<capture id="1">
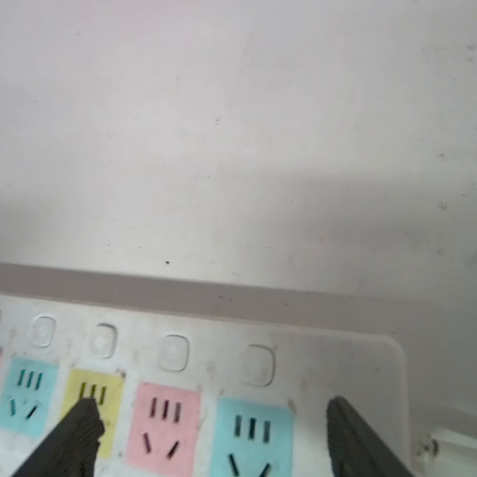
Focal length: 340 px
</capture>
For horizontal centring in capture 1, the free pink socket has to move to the right.
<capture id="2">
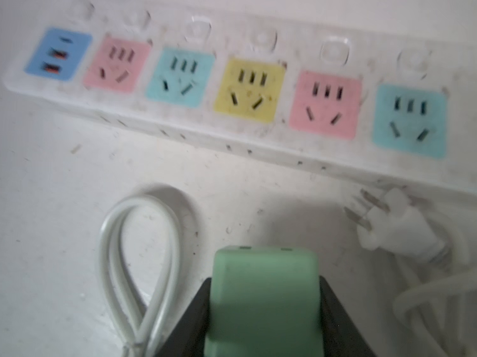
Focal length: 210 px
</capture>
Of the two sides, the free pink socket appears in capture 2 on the right.
